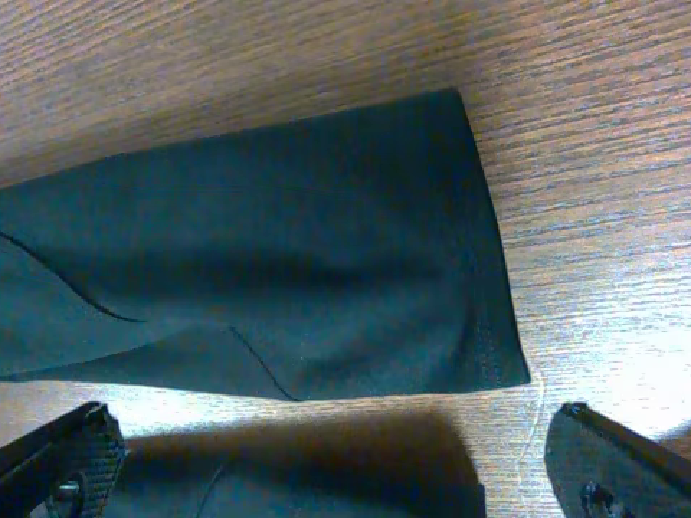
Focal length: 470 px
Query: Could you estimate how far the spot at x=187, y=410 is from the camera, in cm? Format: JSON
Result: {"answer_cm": 18.4}
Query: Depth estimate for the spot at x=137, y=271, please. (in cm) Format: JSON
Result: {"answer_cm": 16.7}
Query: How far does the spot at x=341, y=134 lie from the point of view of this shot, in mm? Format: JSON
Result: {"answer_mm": 140}
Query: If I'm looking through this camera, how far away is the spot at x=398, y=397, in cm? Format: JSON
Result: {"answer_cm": 15.8}
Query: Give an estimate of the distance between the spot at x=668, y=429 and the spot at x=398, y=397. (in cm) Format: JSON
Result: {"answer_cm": 7.8}
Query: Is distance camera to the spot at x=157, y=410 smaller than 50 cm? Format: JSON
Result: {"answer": true}
